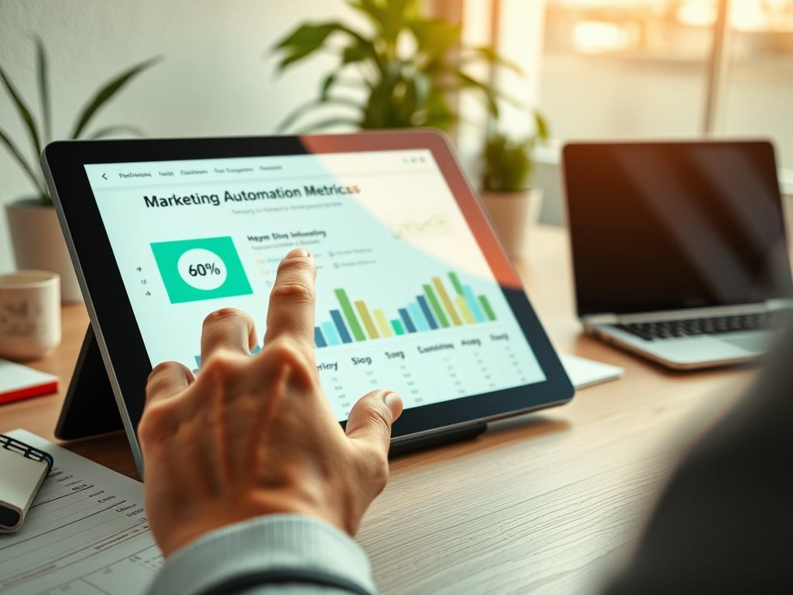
Q1. How far does the camera sit from point (736, 177) (centimeters)?
A1. 95.3 centimeters

Q2. What's the camera depth reading for the tablet stand at (105, 417) (centimeters)?
A2. 63.3 centimeters

Q3. If I drew a straight line from the white ceramic pot at (41, 243) to the tablet at (362, 250), how long would it be (centimeters)?
A3. 32.1 centimeters

Q4. Depth comparison between point (105, 198) and the white ceramic pot at (41, 243): which is farther?
A4. the white ceramic pot at (41, 243)

Q5. Taking depth into account, what's the distance between point (736, 177) and the tablet stand at (105, 417) (centimeters)?
A5. 55.7 centimeters

Q6. What's the distance to the tablet from the camera position (centimeters)?
A6. 66.9 centimeters

Q7. Work out how far point (166, 161) is from point (105, 198). In centimeters, please.
A7. 4.5 centimeters

